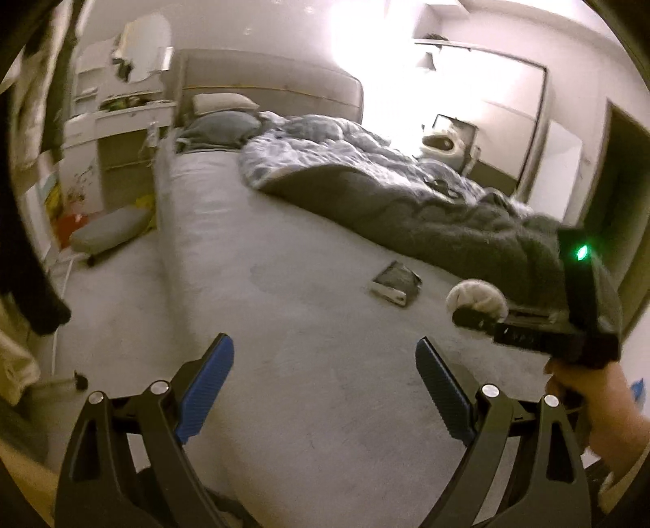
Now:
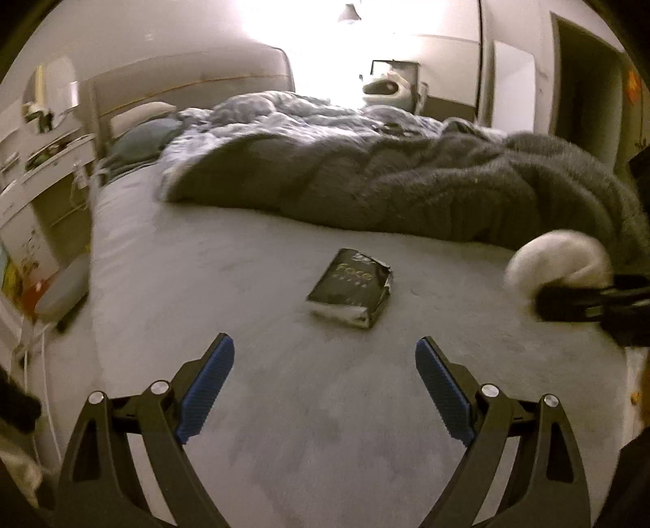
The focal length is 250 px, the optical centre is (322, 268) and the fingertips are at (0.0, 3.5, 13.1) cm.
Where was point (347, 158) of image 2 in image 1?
[408, 205]
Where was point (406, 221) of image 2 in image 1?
[437, 257]
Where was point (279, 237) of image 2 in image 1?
[352, 244]
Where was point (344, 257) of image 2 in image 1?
[395, 265]
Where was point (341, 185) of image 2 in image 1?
[400, 221]
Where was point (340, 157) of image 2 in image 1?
[403, 203]
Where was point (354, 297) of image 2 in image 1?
[399, 286]
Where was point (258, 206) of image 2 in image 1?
[336, 218]
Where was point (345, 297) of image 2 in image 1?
[394, 284]
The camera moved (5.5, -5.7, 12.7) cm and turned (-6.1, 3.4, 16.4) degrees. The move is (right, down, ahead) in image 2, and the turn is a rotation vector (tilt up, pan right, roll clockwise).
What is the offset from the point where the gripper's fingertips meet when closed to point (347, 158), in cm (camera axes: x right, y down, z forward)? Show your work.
Same point in image 1: (408, 205)
Lens distortion: too large to triangulate
Estimated depth ≈ 29.9 cm
Right of the camera ≈ 3.2 cm
Down from the camera ≈ -14.2 cm
Offset = (right, down, depth) − fingertips = (3.2, -14.2, 29.9) − (0.0, 3.5, 13.1) = (3.2, -17.7, 16.8) cm
Is that point where the fingertips would close? no
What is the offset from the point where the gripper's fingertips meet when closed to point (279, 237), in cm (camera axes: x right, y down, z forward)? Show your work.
Same point in image 1: (352, 244)
Lens distortion: small
With the camera's turn undone = (352, 244) rotated by (6.1, -3.4, -16.4) degrees = (326, 212)
Disparity in x = 326 − 279 = 47 px
Pixels from centre = 326 − 322 = 4 px
Depth = (focal length × move right − pixels from centre × move ahead) ÷ disparity = (250 × 5.5 − 4 × 12.7) ÷ 47 = (1375 − 50.8) ÷ 47 = 1324.2 ÷ 47 = 28.2 cm
Right of the camera ≈ -5.0 cm
Down from the camera ≈ -3.6 cm
Offset = (right, down, depth) − fingertips = (-5.0, -3.6, 28.2) − (0.0, 3.5, 13.1) = (-5.0, -7.1, 15.1) cm
Is that point where the fingertips would close? no
